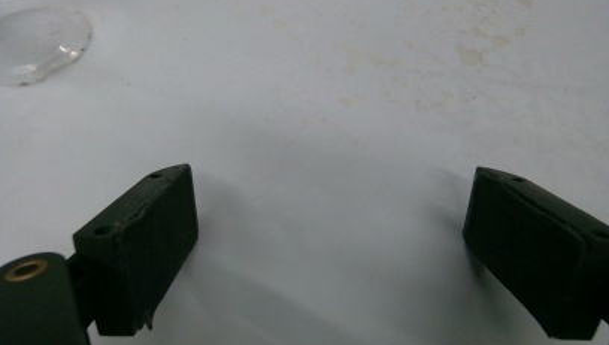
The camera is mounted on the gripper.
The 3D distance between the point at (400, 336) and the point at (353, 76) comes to 93 millimeters.
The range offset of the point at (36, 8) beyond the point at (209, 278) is 49 millimeters.
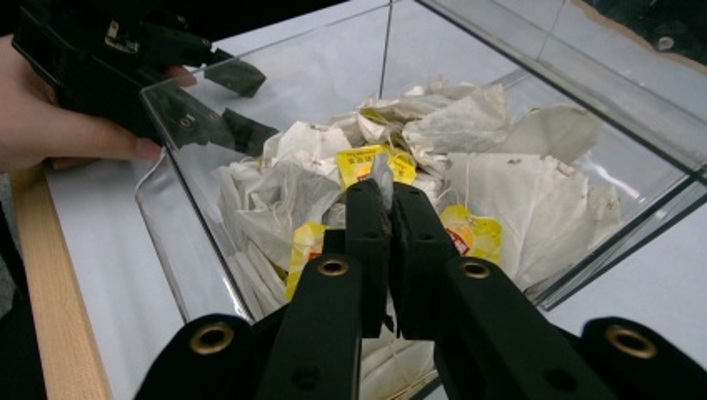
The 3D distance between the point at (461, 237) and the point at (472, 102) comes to 73 millimeters.
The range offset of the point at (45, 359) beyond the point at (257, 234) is 32 millimeters.
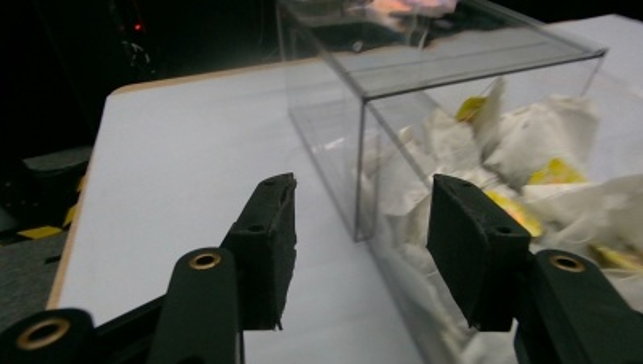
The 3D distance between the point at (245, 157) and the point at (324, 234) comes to 115 millimeters.
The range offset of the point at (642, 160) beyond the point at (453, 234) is 211 millimeters.
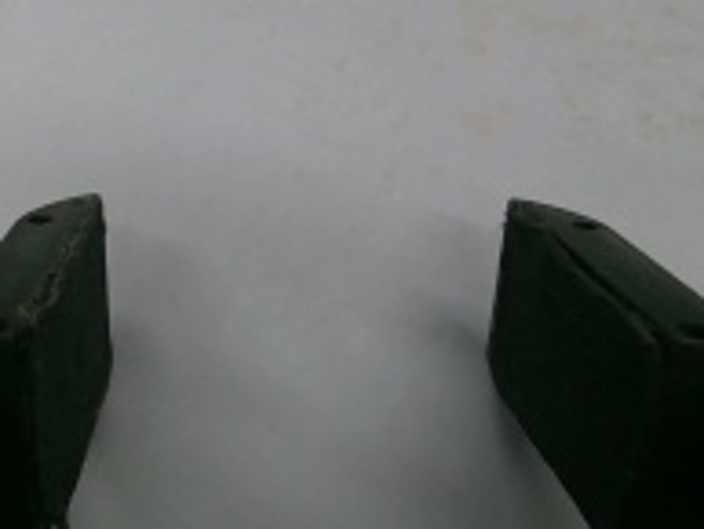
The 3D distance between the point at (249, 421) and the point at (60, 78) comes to 65 millimeters.
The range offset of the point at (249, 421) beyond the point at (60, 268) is 30 millimeters.
